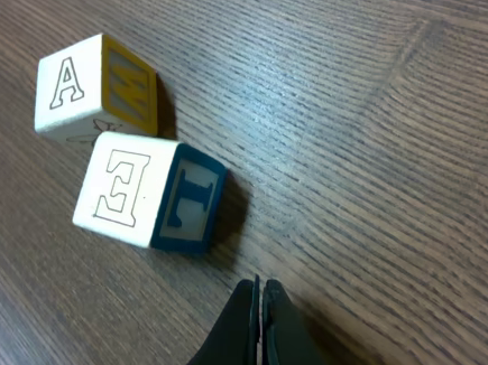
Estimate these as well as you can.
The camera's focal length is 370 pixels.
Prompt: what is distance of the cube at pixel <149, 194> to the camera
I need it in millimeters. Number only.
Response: 99

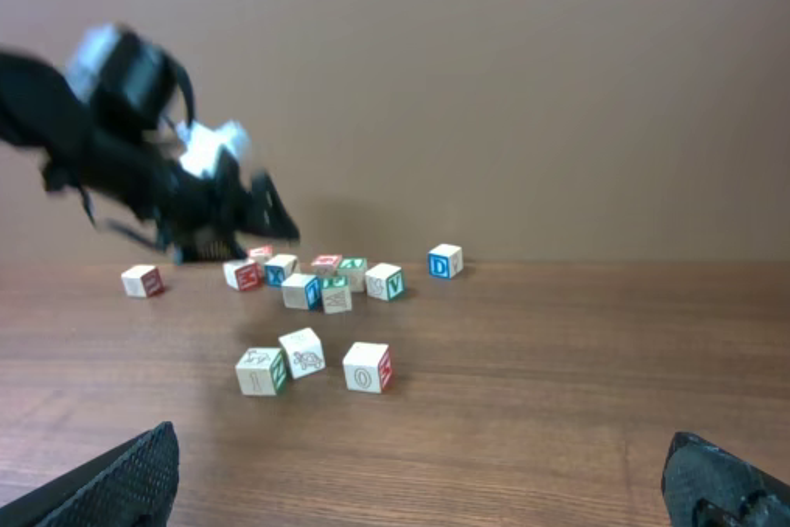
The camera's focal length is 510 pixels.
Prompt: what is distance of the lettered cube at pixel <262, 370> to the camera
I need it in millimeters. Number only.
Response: 411

